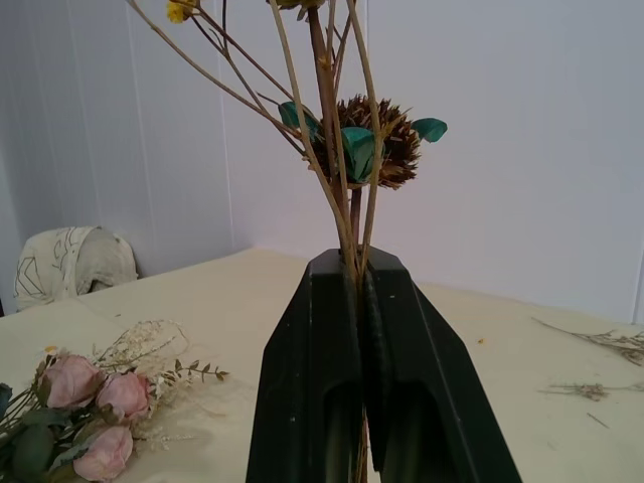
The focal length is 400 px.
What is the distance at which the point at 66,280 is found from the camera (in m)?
0.99

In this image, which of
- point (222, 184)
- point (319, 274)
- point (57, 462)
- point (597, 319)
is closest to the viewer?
point (319, 274)

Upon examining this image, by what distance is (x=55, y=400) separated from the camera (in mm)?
282

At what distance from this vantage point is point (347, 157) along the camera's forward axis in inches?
3.44

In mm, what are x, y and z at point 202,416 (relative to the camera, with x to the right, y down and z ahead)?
(-108, 171, 374)

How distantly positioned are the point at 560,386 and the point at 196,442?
0.38 m

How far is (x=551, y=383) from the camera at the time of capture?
414mm

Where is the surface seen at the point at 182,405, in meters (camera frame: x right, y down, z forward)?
(-0.131, 0.165, 0.384)

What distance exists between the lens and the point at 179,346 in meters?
0.48

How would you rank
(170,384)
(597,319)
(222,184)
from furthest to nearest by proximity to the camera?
(222,184) > (597,319) > (170,384)

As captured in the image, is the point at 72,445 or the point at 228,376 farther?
the point at 228,376

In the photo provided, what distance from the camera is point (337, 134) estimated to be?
8.4 cm

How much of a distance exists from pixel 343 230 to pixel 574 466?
36.0 centimetres

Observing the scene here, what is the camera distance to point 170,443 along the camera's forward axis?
341 mm

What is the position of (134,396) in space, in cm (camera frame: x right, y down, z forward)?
(-13.9, 12.2, 29.9)

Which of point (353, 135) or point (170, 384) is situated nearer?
point (353, 135)

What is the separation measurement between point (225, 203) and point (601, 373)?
738 mm

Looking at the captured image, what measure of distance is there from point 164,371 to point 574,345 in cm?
50.0

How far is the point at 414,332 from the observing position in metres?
0.06

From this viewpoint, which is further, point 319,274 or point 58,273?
point 58,273

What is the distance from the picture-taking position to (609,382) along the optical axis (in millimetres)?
416

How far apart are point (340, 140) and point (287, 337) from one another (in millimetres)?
43
